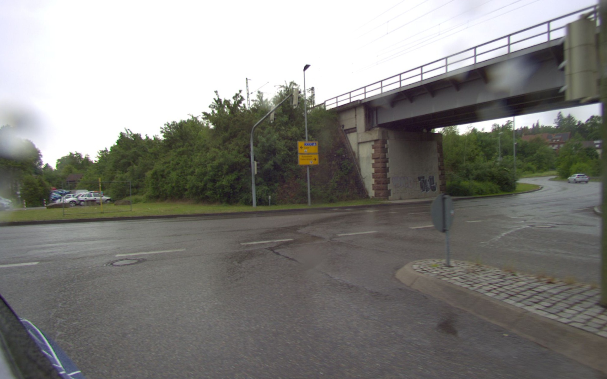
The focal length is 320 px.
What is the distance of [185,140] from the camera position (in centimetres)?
3286

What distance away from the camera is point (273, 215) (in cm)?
2047

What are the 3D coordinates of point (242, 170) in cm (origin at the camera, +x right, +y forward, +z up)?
(-440, 2458, 140)

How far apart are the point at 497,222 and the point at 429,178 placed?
19.3 meters

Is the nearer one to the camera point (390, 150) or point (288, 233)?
point (288, 233)

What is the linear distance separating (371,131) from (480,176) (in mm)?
15236

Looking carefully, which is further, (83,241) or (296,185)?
(296,185)

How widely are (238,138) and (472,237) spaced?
66.5 feet

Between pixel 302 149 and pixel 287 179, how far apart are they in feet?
11.3

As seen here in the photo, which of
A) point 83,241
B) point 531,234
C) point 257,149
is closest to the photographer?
point 531,234

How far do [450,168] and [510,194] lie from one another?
647 cm

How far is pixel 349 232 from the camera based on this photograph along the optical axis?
1031 cm

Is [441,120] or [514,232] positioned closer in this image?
[514,232]

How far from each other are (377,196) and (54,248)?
23018mm

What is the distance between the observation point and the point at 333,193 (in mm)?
26831

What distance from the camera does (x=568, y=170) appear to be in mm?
66549

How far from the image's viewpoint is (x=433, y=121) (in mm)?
26600

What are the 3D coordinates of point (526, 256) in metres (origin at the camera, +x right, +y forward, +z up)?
(4.46, 6.18, -1.29)

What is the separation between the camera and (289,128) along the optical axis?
2758 centimetres

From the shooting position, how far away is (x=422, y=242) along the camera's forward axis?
822 cm

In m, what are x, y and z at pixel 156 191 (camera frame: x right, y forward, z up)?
(-13.53, 30.01, -0.32)

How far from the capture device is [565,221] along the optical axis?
10998mm

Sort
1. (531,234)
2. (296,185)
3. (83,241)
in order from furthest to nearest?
(296,185)
(83,241)
(531,234)
